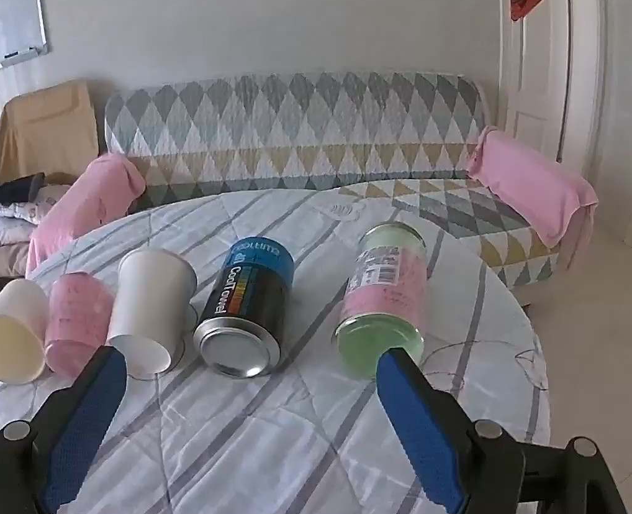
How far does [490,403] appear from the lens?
24.7cm

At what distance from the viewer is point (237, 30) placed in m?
1.272

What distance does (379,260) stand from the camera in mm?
293

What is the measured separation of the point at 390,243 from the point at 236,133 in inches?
44.50

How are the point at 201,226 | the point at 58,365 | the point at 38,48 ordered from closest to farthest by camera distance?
the point at 58,365, the point at 201,226, the point at 38,48

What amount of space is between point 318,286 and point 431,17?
155.3 centimetres

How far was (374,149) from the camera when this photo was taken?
55.59 inches

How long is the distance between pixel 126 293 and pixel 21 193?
122.1 centimetres

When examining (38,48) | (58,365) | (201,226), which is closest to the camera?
(58,365)

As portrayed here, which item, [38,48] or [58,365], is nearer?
[58,365]

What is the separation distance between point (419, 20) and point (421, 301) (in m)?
1.560

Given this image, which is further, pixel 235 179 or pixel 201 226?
pixel 235 179

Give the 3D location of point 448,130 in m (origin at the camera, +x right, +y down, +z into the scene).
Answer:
(0.555, -0.505, 1.442)

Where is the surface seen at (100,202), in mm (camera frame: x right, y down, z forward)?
(-616, -158, 976)

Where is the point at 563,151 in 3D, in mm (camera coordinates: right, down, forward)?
(1717, -687, 2139)

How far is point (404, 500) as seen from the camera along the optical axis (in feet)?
0.622

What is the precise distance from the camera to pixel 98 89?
1.260m

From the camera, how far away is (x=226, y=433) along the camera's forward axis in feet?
0.752

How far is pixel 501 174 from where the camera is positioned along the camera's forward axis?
1.347m

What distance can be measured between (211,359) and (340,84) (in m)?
1.336

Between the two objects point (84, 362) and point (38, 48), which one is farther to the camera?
point (38, 48)

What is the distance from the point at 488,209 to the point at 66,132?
1621 mm

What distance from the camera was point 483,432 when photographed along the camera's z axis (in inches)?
2.98
